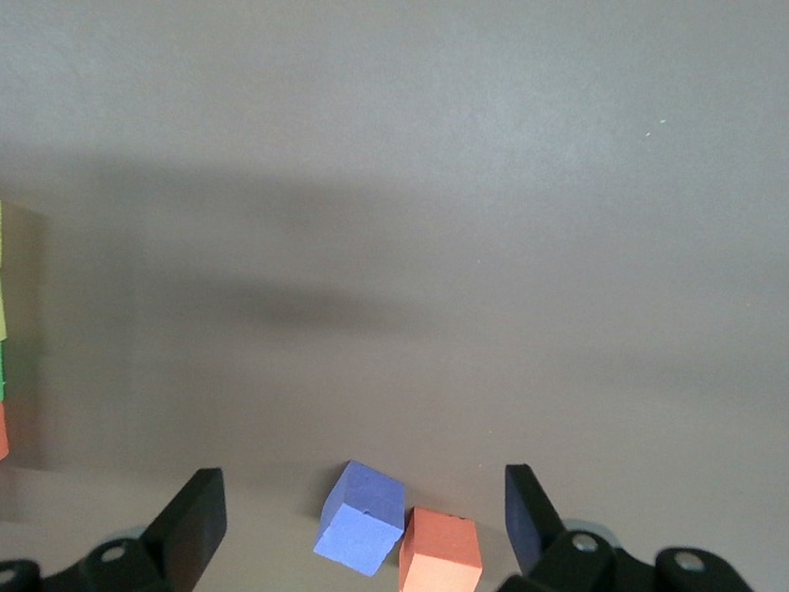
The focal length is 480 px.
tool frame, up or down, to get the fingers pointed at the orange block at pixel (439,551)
Down
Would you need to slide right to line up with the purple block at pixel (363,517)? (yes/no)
No
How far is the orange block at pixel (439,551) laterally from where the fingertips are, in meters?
0.050 m to the right
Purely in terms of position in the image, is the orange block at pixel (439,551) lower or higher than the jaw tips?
Lower
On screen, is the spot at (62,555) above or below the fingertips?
Below
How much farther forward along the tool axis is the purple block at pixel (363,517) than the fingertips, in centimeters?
21.8 cm
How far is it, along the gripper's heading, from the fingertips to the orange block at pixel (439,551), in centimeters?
23.3 cm
